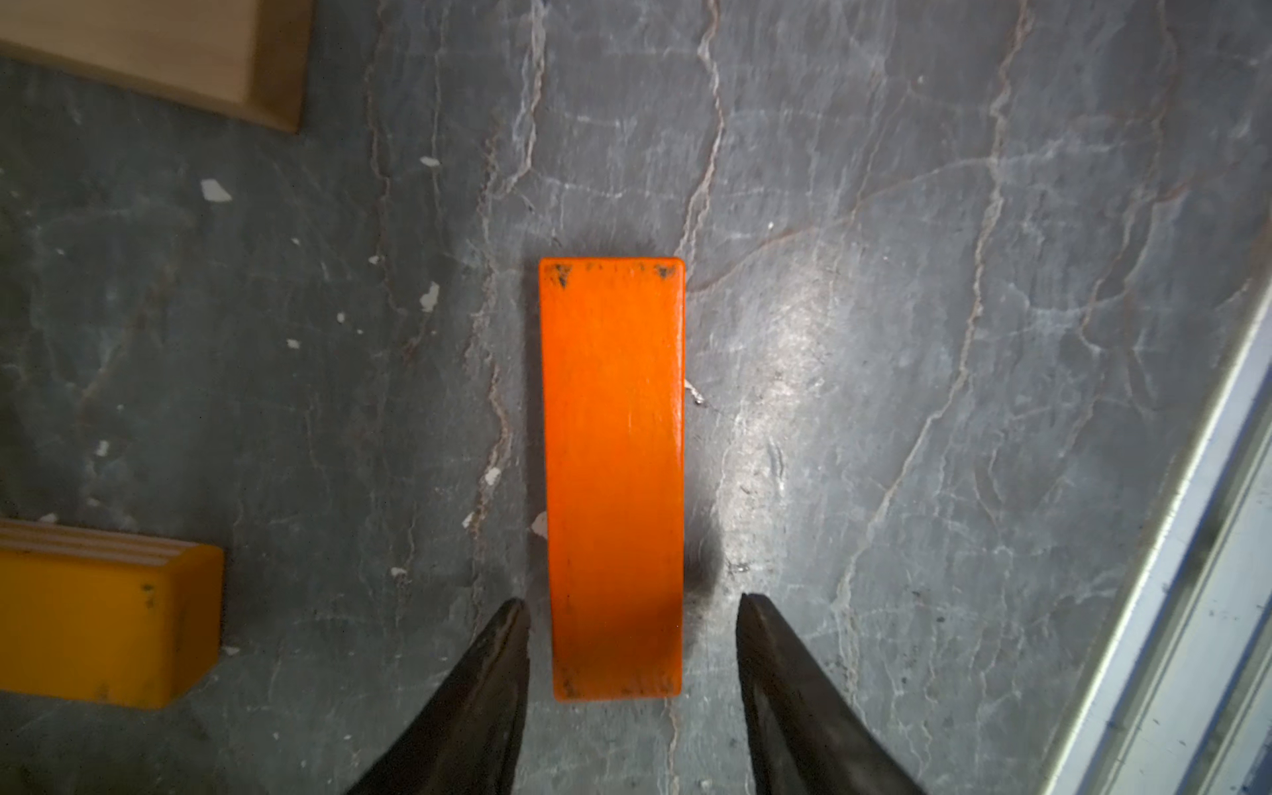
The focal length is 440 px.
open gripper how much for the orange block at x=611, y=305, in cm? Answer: 2.7cm
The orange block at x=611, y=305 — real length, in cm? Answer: 8.7cm
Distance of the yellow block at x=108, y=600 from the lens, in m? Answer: 0.088m
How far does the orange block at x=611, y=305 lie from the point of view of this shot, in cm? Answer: 8.5cm
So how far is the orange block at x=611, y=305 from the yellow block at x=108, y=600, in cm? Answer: 11.4cm
